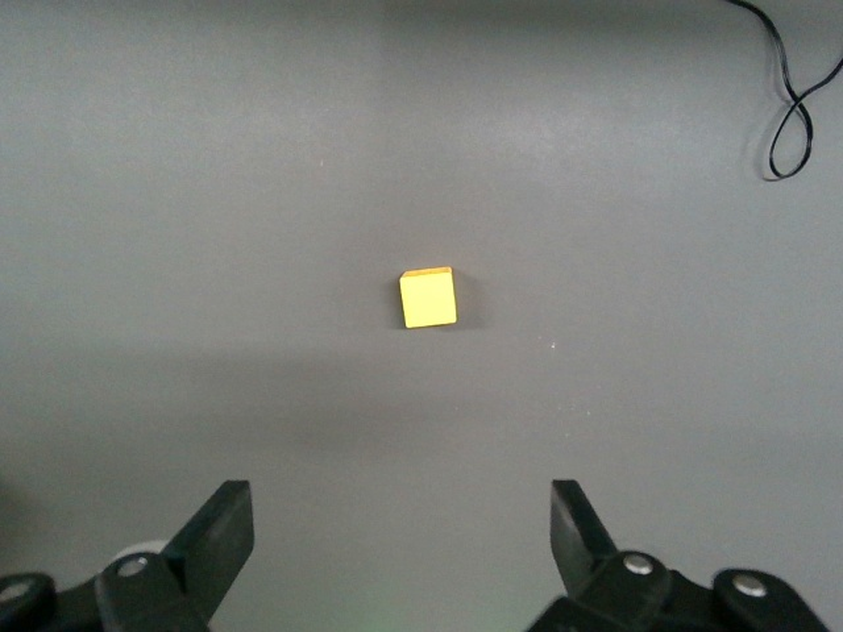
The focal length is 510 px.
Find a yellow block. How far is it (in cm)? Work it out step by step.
Location: (430, 298)
Opposite edges: (425, 268), (430, 326)
Size in the image = sqrt((430 - 425)**2 + (326 - 268)**2) = 58 px
Real size ~ 5.7 cm
Distance from the camera = focal length * real size / size in the image = 510 * 5.7 / 58 = 50.1 cm
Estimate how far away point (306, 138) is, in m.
0.519
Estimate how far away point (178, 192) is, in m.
0.536
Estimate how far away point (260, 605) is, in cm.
63.7
